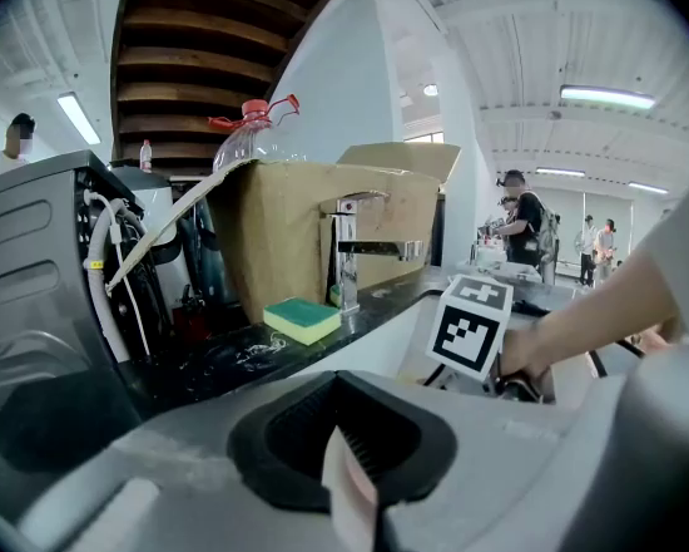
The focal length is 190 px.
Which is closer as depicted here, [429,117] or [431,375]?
[431,375]

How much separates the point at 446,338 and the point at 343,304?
0.154m

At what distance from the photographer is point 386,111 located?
72.3cm

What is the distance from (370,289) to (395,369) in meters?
0.168

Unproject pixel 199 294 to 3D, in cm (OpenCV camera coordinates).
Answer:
(-103.0, 13.5, 112.9)

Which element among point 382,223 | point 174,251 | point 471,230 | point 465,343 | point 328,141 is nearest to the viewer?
point 465,343

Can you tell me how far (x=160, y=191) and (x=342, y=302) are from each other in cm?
110.2

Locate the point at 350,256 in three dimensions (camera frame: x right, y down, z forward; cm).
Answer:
(0.9, -2.9, 27.7)

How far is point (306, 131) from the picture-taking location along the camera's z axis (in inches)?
44.32

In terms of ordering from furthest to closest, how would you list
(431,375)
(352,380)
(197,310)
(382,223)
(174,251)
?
(174,251) → (197,310) → (382,223) → (431,375) → (352,380)

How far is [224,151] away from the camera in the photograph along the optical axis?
308 millimetres

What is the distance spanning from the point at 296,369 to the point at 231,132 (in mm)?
1977

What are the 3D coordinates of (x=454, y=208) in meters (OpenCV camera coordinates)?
(0.814, -0.489, 1.261)

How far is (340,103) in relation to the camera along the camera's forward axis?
2.890 ft

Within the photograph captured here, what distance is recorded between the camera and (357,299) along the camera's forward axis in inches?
13.79

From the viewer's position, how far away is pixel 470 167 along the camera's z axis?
1.114 m

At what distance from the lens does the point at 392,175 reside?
0.360m

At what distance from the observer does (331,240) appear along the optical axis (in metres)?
0.270

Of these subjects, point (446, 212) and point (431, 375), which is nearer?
point (431, 375)

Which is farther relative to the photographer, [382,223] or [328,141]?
[328,141]

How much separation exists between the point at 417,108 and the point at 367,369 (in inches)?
203.67

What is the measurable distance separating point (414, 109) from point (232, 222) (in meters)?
5.080

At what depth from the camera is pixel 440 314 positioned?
17.1 centimetres
